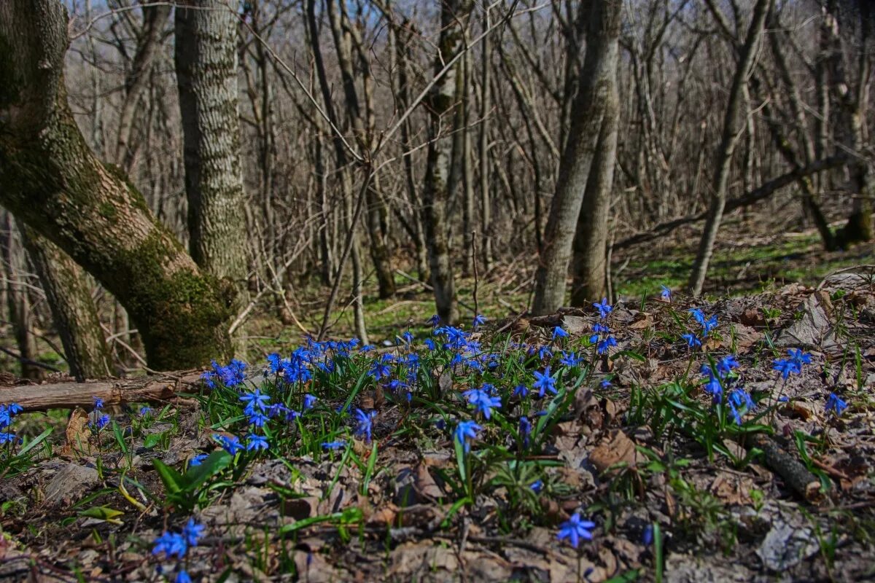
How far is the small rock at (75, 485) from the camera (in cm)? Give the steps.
Endpoints: (47, 501), (91, 467)
True size ≈ 23.2 cm
Size in pixels = √((91 − 47)² + (501 − 467)²) = 56 px
Focal length ≈ 630 px
Depth = focal length × true size ÷ size in pixels = 630 × 23.2 ÷ 56 = 261.0 cm
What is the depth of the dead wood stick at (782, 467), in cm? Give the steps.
Endpoints: (754, 435), (819, 497)
True size ≈ 30.9 cm
Size in pixels = √((819 − 754)² + (497 − 435)²) = 90 px
Depth = focal length × true size ÷ size in pixels = 630 × 30.9 ÷ 90 = 216.3 cm
